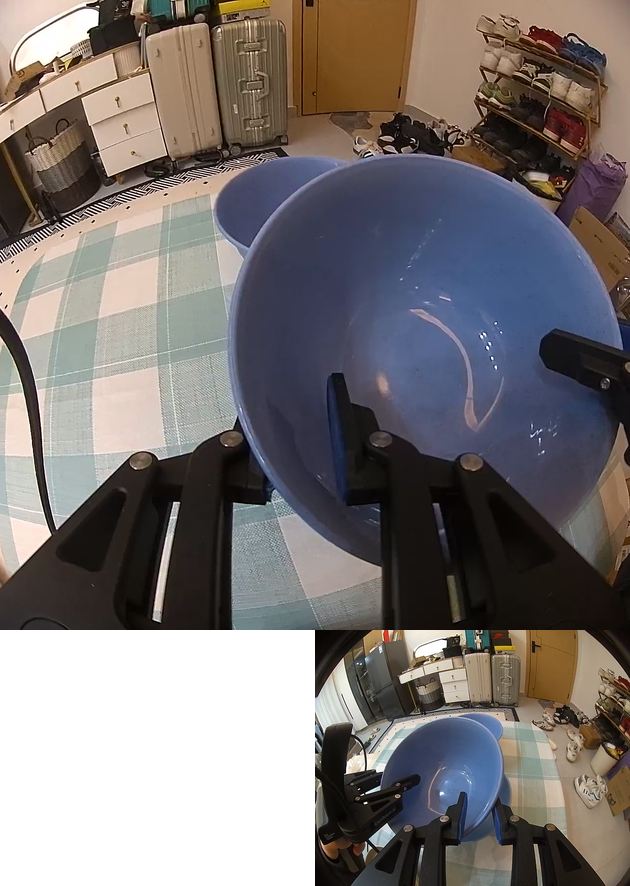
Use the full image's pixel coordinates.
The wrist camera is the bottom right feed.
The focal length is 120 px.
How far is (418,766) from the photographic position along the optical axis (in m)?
0.191

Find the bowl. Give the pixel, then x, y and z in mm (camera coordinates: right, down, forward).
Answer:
(445, 767), at (-58, 3, 212)

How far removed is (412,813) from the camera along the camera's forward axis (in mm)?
156

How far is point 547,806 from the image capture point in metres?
0.281

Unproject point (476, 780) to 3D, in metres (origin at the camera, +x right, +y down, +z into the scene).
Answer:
(0.000, 0.021, 0.182)

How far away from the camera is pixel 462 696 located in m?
1.702

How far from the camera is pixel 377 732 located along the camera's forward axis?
1841mm

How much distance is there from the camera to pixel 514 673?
49.76 inches

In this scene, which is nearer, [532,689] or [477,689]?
[477,689]

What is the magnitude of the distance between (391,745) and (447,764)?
1.633 feet

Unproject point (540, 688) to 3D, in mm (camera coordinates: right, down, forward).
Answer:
(1338, -1652, 1883)

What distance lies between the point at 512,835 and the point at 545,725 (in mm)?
1553

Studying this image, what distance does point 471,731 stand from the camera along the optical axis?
6.66 inches

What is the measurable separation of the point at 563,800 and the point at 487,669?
5.781 ft

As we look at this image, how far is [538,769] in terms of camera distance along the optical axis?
14.17 inches

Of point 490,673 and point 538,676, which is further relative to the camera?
point 538,676

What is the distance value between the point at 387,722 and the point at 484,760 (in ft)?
9.743

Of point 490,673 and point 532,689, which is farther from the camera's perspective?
point 532,689
